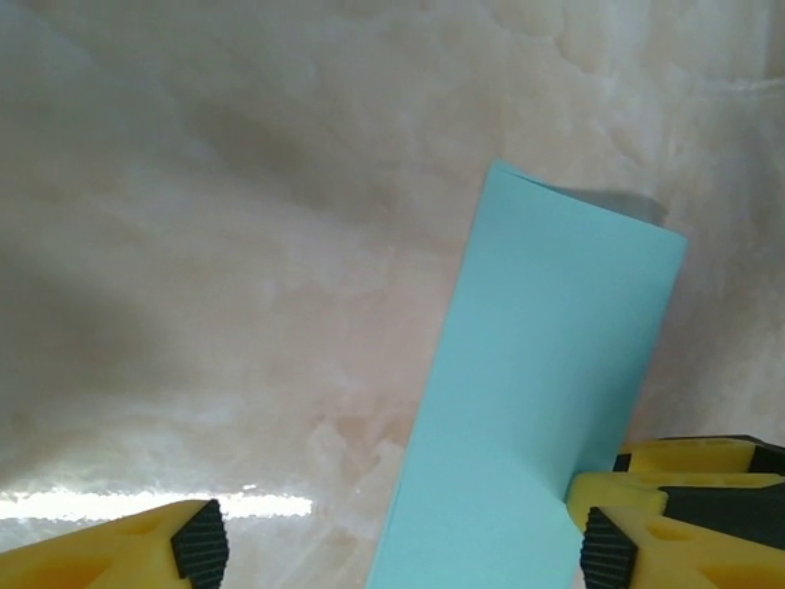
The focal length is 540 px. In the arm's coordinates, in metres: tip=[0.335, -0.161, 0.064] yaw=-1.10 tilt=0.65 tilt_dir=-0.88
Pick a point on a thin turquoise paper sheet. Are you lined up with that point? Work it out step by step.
Thin turquoise paper sheet: pixel (563, 288)
Spot straight below the gripper: (282, 421)
Error right in the picture ~ 0.100 m
Error up in the picture ~ 0.020 m
Picture right, in the arm's axes = (cos(yaw), sin(yaw)) = (cos(-1.10), sin(-1.10)) = (0.454, -0.891)
Picture up, in the arm's axes = (-sin(yaw), cos(yaw)) = (0.891, 0.454)
Move = error right * picture right + error up * picture up = 0.100 * (0.454, -0.891) + 0.020 * (0.891, 0.454) = (0.063, -0.080) m
Goal = tip + move = (0.335, -0.161) + (0.063, -0.080) = (0.398, -0.241) m
Length of the move = sqrt(0.063**2 + (-0.080)**2) = 0.102 m
Lined up (within 0.02 m)? 0.102 >= 0.02, so no
